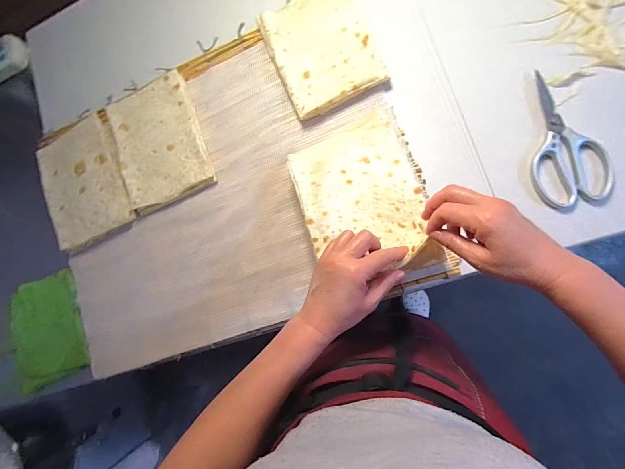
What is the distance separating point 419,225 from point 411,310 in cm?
90.8

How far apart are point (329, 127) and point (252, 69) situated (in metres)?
0.190

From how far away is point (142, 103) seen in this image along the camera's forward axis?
594 mm

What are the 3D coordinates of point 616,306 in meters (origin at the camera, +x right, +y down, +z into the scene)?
(0.272, 0.065, 0.279)

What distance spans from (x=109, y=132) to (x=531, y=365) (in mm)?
1577

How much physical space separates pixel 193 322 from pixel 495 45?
689 mm

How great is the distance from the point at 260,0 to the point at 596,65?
56.5 cm

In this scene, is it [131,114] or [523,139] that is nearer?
[523,139]

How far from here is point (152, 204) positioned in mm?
586

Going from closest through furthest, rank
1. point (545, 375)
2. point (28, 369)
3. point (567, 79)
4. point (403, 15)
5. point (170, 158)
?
1. point (567, 79)
2. point (403, 15)
3. point (170, 158)
4. point (28, 369)
5. point (545, 375)

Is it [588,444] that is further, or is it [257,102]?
[588,444]

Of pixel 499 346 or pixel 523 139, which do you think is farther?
pixel 499 346

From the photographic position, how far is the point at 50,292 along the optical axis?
25.86 inches

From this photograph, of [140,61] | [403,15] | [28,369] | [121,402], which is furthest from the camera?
[121,402]

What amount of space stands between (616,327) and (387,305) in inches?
37.82

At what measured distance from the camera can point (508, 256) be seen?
30.5 centimetres

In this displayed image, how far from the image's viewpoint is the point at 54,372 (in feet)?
2.094

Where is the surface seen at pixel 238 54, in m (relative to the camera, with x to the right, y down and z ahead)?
(-0.141, -0.340, 0.590)

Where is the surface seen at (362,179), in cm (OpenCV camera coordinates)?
(7.1, -7.9, 44.5)

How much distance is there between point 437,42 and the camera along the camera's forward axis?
0.506 m

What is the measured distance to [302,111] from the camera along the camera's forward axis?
1.706ft

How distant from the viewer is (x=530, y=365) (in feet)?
4.043

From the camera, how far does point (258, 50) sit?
0.577 metres
